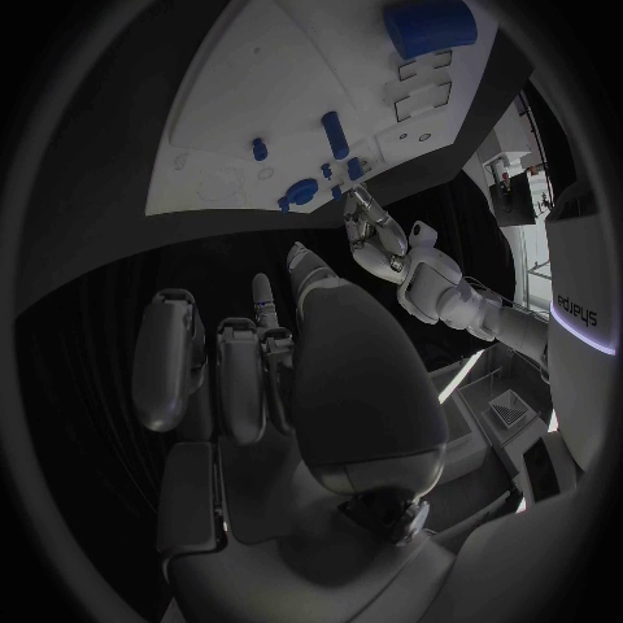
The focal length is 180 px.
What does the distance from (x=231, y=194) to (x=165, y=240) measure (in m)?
0.141

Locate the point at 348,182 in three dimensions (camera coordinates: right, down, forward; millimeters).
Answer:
(90, -225, 336)

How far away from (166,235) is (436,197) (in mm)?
1452

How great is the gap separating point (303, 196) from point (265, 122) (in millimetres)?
187

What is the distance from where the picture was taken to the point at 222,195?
0.694ft

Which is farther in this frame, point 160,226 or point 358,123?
point 160,226

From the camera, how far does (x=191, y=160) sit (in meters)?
0.125

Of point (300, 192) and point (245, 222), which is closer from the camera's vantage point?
point (300, 192)

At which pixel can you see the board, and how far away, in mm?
(234, 144), 123 mm

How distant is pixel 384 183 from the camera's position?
0.417 metres

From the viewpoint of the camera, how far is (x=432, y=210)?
959 mm

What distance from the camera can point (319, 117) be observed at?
0.420 ft

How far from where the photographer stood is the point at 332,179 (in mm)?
304

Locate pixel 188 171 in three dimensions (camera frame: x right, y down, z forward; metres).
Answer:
(-0.126, -0.118, 0.137)

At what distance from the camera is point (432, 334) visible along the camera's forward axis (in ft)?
3.532

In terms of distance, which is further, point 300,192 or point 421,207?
point 421,207

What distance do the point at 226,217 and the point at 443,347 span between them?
4.931 feet

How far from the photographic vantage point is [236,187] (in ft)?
0.694
